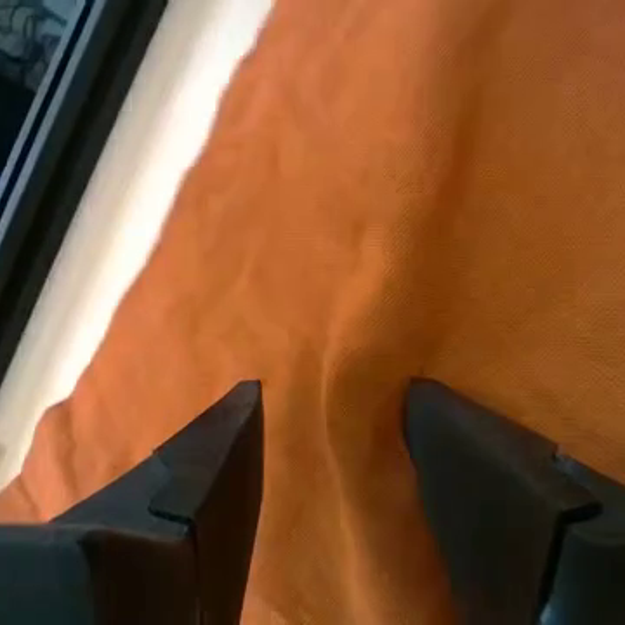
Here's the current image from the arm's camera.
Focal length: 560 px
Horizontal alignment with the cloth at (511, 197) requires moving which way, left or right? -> Right
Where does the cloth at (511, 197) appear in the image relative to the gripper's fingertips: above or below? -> Above
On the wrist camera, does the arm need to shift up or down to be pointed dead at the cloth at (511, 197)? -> Up
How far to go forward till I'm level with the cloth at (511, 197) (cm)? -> 0.9 centimetres
